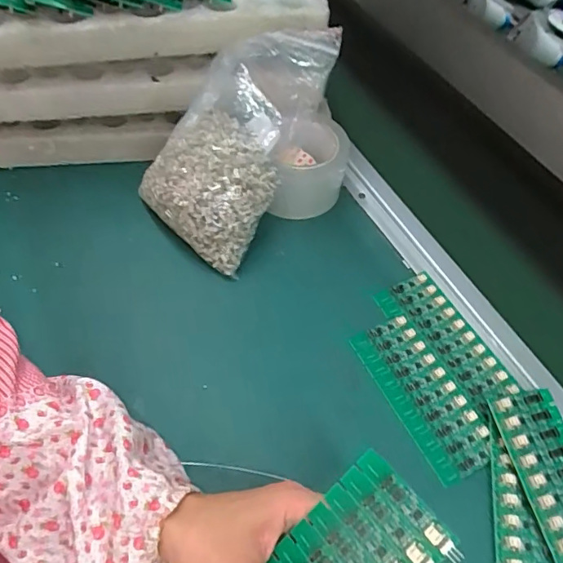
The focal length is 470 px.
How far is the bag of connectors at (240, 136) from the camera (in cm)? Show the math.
Endpoints: (339, 26), (214, 270)
True span: about 24.7 cm
Span in the image = sqrt((339 - 214)^2 + (270 - 26)^2) = 274 px
Distance from the camera = focal length * true span / span in the image = 470 * 24.7 / 274 = 42.4 cm
